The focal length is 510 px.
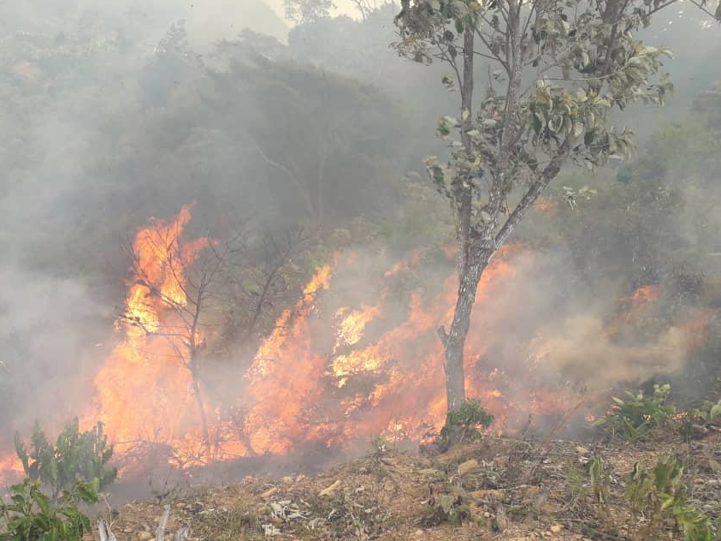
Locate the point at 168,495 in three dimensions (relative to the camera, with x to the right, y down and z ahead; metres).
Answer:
(-2.04, 2.39, 5.21)

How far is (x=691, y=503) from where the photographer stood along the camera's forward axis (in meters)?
4.18

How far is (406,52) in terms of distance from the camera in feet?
28.2

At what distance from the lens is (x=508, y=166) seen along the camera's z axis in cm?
808

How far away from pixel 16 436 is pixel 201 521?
422cm

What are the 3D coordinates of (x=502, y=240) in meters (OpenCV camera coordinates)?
(2.24, -0.45, 8.14)

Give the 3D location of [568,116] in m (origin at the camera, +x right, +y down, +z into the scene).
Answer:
(2.51, -1.85, 6.34)

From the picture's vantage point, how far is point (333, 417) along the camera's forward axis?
10.9 m

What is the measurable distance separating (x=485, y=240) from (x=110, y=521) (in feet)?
20.1

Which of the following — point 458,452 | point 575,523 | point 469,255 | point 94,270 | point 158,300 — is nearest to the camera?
point 575,523

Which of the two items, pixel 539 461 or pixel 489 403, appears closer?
pixel 539 461

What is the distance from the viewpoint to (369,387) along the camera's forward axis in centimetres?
1153

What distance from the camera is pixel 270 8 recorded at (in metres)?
64.1

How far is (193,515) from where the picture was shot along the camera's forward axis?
4.84 m

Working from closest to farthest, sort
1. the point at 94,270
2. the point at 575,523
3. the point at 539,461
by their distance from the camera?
the point at 575,523 < the point at 539,461 < the point at 94,270

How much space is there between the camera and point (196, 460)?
372 inches

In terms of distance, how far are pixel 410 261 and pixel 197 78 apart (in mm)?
17319

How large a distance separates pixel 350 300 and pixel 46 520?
11.1 meters

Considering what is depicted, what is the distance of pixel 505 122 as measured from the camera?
25.9 feet

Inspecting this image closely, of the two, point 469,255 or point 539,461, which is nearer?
point 539,461

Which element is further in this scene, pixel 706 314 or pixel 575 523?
pixel 706 314

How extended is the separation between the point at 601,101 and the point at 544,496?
4774mm

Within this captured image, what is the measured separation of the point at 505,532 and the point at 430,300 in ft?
31.9
